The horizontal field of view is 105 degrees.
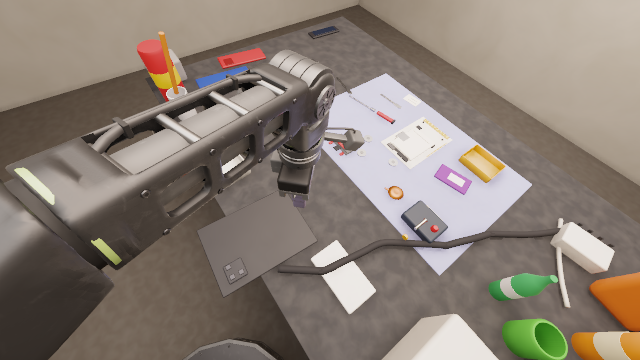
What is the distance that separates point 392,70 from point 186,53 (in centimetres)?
212.3

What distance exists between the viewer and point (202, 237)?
29.15 inches

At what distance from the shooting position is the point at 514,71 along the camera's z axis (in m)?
2.20

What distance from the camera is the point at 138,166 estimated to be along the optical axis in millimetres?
149

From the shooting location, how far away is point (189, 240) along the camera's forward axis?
1474mm

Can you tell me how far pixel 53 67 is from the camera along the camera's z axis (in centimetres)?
190.3

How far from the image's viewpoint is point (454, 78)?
8.182 feet

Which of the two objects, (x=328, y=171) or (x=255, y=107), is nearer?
(x=255, y=107)

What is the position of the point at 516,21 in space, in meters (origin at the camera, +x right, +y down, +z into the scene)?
(1.608, -1.297, 2.028)

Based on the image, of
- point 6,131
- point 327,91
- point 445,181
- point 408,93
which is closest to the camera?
point 327,91

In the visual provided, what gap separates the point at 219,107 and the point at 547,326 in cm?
85.8

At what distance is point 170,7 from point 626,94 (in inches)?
138.62

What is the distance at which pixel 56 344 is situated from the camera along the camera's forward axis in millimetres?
129

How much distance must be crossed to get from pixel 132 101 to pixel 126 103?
1.80 inches

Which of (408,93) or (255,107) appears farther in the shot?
(408,93)

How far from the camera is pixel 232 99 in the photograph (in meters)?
0.21

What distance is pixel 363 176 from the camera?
89.3 cm

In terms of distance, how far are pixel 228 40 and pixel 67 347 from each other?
8.634 feet

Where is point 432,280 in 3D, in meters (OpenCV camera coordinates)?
(0.328, 0.293, 0.723)

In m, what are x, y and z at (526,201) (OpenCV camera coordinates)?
(0.740, 0.077, 0.888)

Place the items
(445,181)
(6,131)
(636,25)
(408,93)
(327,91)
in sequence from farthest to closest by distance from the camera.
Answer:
1. (6,131)
2. (636,25)
3. (408,93)
4. (445,181)
5. (327,91)

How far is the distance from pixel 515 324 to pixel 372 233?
1.373 ft

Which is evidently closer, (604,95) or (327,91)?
(327,91)
